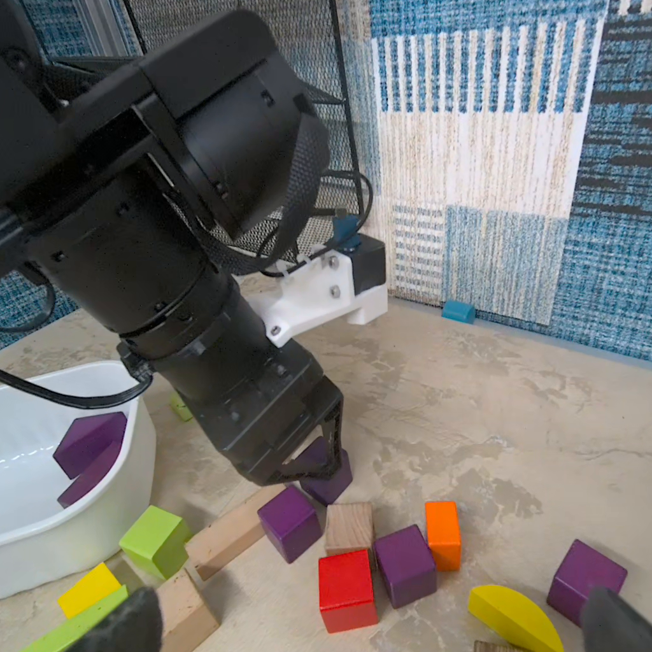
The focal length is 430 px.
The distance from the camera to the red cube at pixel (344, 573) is 251mm.
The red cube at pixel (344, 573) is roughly 30mm across.
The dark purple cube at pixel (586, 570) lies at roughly 238mm from the camera.
